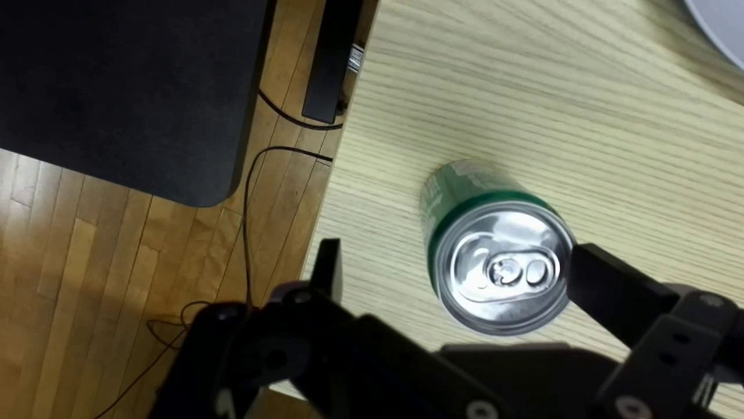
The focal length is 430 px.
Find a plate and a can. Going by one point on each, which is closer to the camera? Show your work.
Plate: pixel (726, 20), depth ≈ 22.0 cm
Can: pixel (497, 249), depth ≈ 16.0 cm
Comparison: 16.0 < 22.0
Closer to the camera: can
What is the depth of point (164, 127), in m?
0.24
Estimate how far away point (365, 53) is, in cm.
24.3
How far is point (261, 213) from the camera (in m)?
1.07
